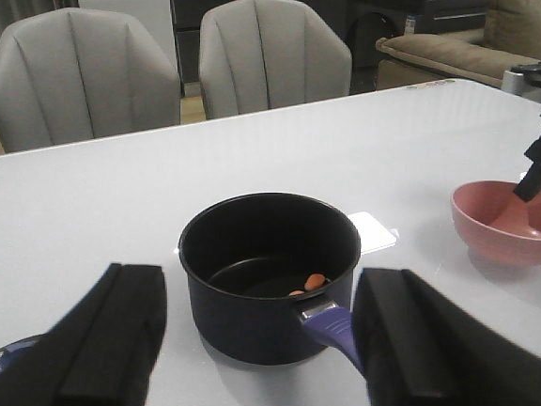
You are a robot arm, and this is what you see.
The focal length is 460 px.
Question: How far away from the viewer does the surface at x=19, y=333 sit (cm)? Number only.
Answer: 45.7

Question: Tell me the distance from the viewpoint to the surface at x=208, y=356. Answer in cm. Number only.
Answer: 42.5

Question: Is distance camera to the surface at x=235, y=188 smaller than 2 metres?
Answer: Yes.

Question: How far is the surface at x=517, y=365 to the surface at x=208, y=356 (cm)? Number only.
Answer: 38.1

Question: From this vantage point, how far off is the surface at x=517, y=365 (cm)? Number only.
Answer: 7.5

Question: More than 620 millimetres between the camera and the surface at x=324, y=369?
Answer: No.

